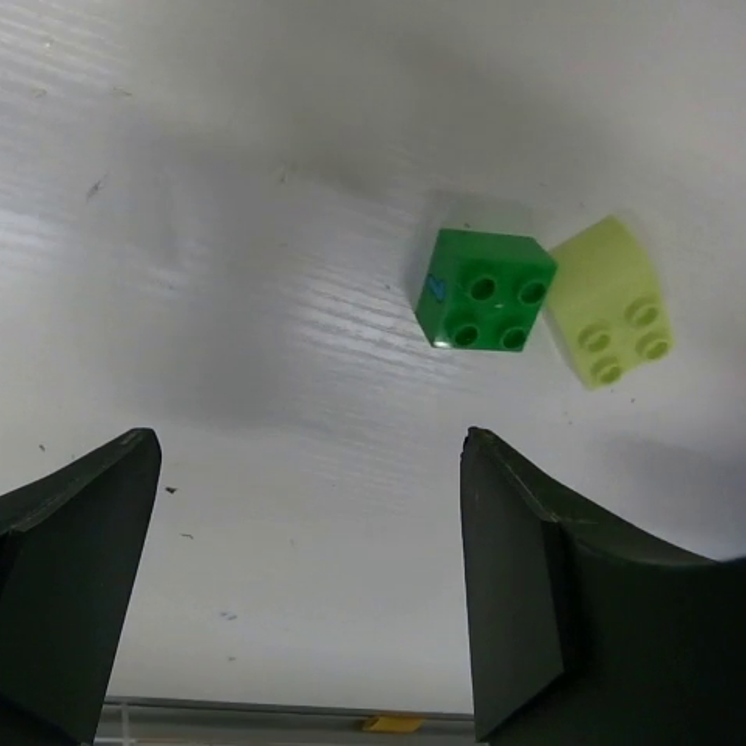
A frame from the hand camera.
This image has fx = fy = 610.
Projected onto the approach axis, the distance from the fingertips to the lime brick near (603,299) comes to 5.6 cm.
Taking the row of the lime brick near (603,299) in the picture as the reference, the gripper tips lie below it.
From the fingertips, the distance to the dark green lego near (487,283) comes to 7.6 cm.
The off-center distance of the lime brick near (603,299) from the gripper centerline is 9.5 cm right.
